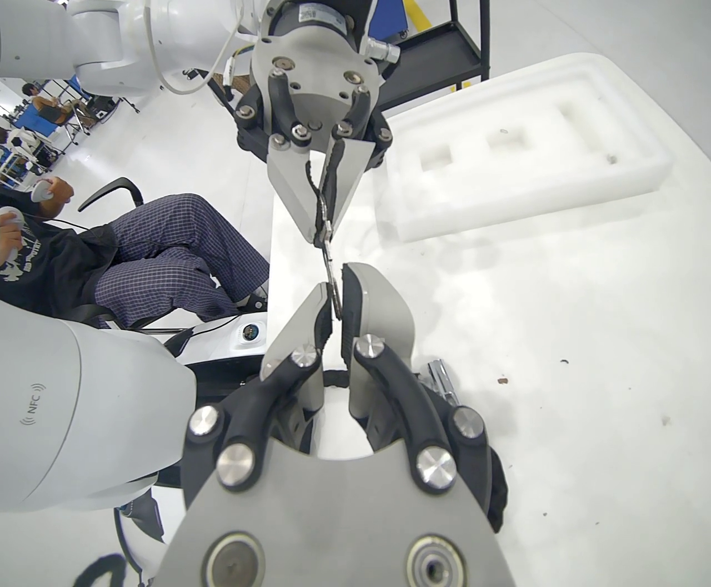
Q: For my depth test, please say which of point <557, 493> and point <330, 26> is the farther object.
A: point <557, 493>
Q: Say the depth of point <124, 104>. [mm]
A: 2629 millimetres
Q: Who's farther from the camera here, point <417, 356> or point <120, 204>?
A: point <120, 204>
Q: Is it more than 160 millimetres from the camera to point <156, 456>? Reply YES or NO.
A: YES
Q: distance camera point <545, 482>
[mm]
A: 217 millimetres
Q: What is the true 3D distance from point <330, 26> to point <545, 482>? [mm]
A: 382 millimetres
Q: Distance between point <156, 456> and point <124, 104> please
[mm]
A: 3693 millimetres
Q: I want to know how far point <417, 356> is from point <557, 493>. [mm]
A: 170 millimetres
